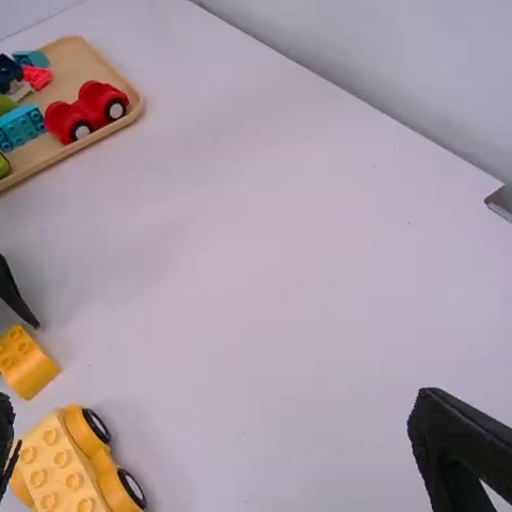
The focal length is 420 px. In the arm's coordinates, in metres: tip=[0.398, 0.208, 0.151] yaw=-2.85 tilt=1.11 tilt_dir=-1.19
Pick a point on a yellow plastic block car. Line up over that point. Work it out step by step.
Yellow plastic block car: pixel (66, 469)
Going straight down, the gripper lands: below the picture
Offset right in the picture ≈ -0.113 m
Offset up in the picture ≈ 0.020 m
Picture right, in the arm's axes = (cos(yaw), sin(yaw)) = (cos(-2.85), sin(-2.85)) = (-0.958, -0.287)
Picture up, in the arm's axes = (-sin(yaw), cos(yaw)) = (0.287, -0.958)
Move = offset right × picture right + offset up × picture up = -0.113 × (-0.958, -0.287) + 0.020 × (0.287, -0.958) = (0.114, 0.013) m
Target = tip + move = (0.398, 0.208) + (0.114, 0.013) = (0.512, 0.221) m
Length of the move = √(0.114² + 0.013²) = 0.115 m
Lined up before the move (within 0.02 m)? 0.115 ≥ 0.02, so no
